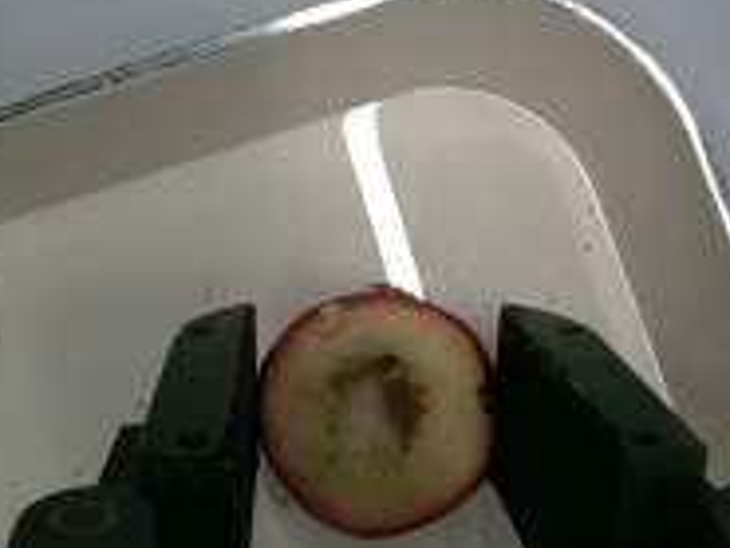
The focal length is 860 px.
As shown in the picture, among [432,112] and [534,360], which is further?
[432,112]

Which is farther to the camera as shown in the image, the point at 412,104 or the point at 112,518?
the point at 412,104

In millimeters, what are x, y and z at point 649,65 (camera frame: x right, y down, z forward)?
(34, -25, 108)

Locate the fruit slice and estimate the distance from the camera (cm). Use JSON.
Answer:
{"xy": [376, 415], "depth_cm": 8.5}

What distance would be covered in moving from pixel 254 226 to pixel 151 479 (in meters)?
0.057

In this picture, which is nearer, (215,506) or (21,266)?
(215,506)

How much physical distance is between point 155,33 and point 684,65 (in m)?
0.077

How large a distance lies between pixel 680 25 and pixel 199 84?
0.233 feet

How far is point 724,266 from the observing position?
107mm

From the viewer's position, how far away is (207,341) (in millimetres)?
88

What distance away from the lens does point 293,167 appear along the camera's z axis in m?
0.122

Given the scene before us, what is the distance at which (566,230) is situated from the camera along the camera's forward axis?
12.2 cm

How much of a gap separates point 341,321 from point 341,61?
0.046 meters

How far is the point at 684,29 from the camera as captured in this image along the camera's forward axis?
0.130m

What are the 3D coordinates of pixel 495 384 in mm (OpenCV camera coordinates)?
(14, 12, 95)

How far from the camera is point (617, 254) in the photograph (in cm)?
12.1

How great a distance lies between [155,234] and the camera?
0.119 meters

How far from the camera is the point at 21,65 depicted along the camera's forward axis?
124 millimetres
